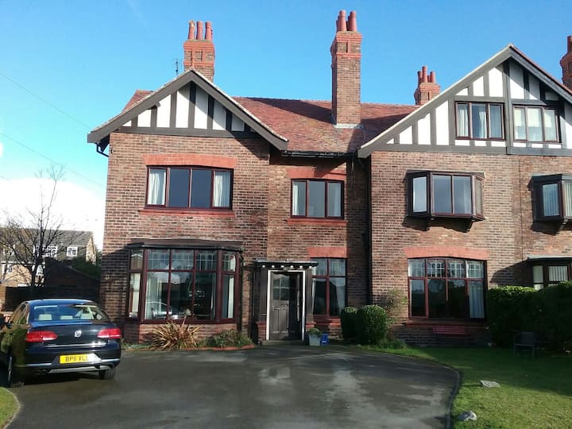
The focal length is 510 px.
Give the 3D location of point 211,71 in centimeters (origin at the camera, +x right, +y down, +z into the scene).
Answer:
(-285, -547, 1961)

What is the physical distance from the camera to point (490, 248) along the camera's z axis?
1636cm

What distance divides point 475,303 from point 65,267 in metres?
17.7

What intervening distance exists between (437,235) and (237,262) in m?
6.42

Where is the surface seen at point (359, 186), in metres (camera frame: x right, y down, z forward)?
(2.47, -0.95, 17.22)

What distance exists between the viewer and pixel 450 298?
16.2 meters

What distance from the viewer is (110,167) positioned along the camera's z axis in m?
15.8

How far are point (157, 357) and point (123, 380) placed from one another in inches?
111

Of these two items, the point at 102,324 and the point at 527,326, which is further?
the point at 527,326

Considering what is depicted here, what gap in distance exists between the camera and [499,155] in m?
16.9

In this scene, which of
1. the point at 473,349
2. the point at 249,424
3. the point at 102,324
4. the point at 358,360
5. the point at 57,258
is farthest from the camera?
the point at 57,258

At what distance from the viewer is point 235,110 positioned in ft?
52.6

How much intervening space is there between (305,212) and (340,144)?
2637 millimetres

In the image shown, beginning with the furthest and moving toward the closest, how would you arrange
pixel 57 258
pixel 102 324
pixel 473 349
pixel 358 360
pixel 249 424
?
pixel 57 258 → pixel 473 349 → pixel 358 360 → pixel 102 324 → pixel 249 424

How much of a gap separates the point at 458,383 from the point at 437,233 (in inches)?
292

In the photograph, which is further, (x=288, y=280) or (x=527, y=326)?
(x=288, y=280)

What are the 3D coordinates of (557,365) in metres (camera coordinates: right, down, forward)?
(6.06, 3.38, 11.43)

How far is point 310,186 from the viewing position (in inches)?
679

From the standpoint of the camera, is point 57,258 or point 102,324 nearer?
point 102,324

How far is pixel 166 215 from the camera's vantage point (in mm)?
15805

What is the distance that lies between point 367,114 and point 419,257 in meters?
7.04

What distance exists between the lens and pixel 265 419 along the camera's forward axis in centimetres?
693

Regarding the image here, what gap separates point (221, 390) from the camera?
864cm
